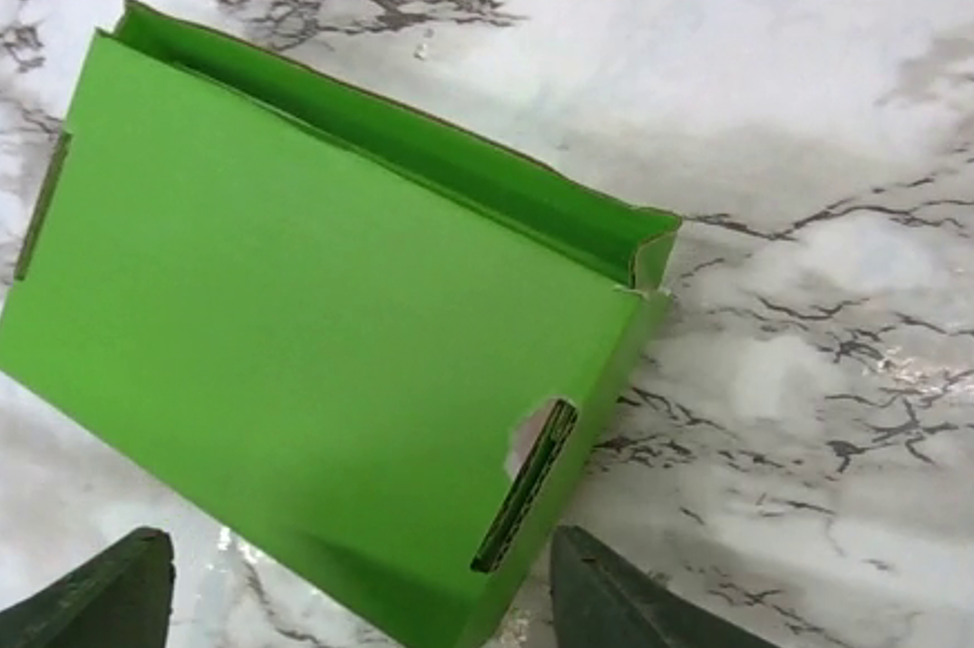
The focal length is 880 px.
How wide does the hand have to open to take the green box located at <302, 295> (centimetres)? 8.7 centimetres
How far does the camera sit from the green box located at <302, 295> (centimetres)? 16.6 centimetres
